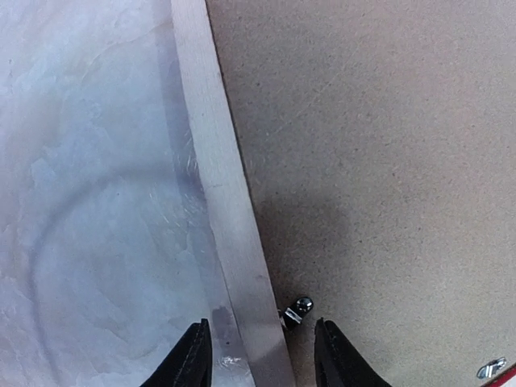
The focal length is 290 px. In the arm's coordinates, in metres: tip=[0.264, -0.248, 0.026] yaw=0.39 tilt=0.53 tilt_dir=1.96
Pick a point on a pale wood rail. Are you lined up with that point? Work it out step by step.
Pale wood rail: pixel (230, 210)
Where the gripper would land: (262, 333)
Error right in the image ≈ -0.011 m
Error up in the image ≈ 0.045 m
Image right, in the arm's axes = (cos(yaw), sin(yaw)) = (cos(0.39), sin(0.39)) = (0.925, 0.380)
Image up, in the arm's axes = (-sin(yaw), cos(yaw)) = (-0.380, 0.925)
Move = error right × image right + error up × image up = -0.011 × (0.925, 0.380) + 0.045 × (-0.380, 0.925) = (-0.027, 0.037) m
Goal = tip + move = (0.264, -0.248) + (-0.027, 0.037) = (0.237, -0.211) m
Distance to move = √((-0.027)² + 0.037²) = 0.046 m
Lined up (within 0.02 m)? 0.046 ≥ 0.02, so no
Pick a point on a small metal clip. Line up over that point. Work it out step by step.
Small metal clip: pixel (297, 310)
Where the gripper would land: (262, 333)
Error right in the image ≈ 0.014 m
Error up in the image ≈ 0.004 m
Image right, in the arm's axes = (cos(yaw), sin(yaw)) = (cos(0.39), sin(0.39)) = (0.925, 0.380)
Image up, in the arm's axes = (-sin(yaw), cos(yaw)) = (-0.380, 0.925)
Move = error right × image right + error up × image up = 0.014 × (0.925, 0.380) + 0.004 × (-0.380, 0.925) = (0.011, 0.009) m
Goal = tip + move = (0.264, -0.248) + (0.011, 0.009) = (0.275, -0.239) m
Distance to move = √(0.011² + 0.009²) = 0.014 m
Lined up before moving (within 0.02 m)? 0.014 < 0.02, so yes
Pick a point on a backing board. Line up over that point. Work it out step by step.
Backing board: pixel (379, 145)
Where the gripper would land: (262, 333)
Error right in the image ≈ 0.049 m
Error up in the image ≈ 0.070 m
Image right, in the arm's axes = (cos(yaw), sin(yaw)) = (cos(0.39), sin(0.39)) = (0.925, 0.380)
Image up, in the arm's axes = (-sin(yaw), cos(yaw)) = (-0.380, 0.925)
Move = error right × image right + error up × image up = 0.049 × (0.925, 0.380) + 0.070 × (-0.380, 0.925) = (0.019, 0.083) m
Goal = tip + move = (0.264, -0.248) + (0.019, 0.083) = (0.283, -0.165) m
Distance to move = √(0.019² + 0.083²) = 0.085 m
Lined up before moving (within 0.02 m)? 0.085 ≥ 0.02, so no
